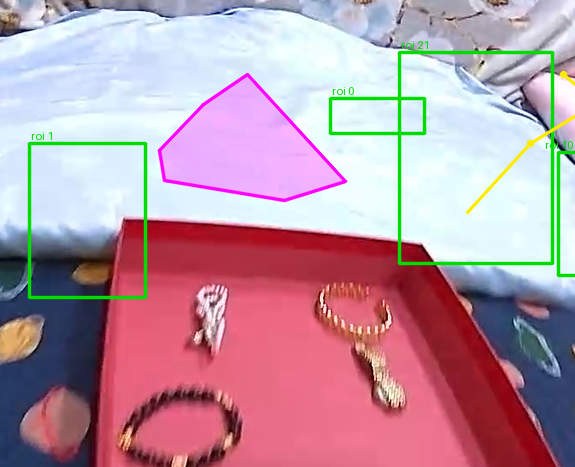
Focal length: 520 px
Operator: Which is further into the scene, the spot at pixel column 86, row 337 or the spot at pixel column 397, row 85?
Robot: spot at pixel column 397, row 85
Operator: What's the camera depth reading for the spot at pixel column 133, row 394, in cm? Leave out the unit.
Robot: 29
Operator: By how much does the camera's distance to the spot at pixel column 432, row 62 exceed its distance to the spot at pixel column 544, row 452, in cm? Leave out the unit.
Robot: 91
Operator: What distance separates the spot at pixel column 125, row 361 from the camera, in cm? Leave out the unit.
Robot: 31
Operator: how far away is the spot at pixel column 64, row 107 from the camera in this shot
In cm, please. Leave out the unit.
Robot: 55
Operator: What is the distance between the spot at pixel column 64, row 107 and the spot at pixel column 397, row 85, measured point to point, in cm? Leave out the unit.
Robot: 66
